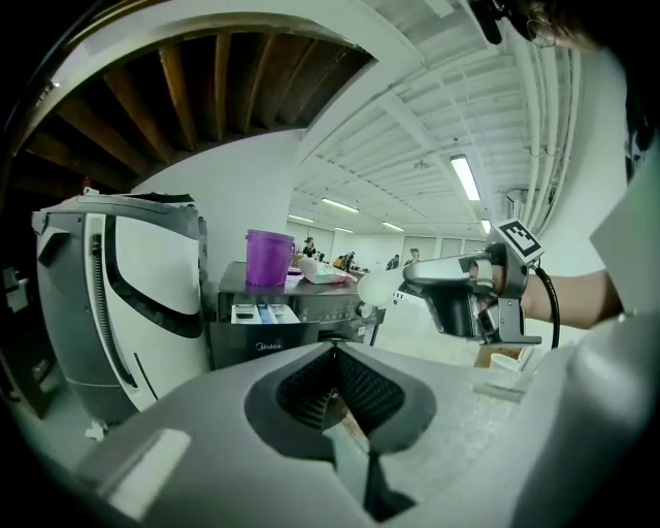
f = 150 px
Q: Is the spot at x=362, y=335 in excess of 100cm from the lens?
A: No.
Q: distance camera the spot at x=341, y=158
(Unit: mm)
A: Close to 2354mm.
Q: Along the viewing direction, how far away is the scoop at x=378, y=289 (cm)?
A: 18.7cm.
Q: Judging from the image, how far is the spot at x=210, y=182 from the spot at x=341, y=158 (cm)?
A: They're about 204.1cm apart.
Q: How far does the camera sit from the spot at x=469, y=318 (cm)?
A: It's 15.3cm away.
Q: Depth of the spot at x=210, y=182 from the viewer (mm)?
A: Roughly 1235mm.
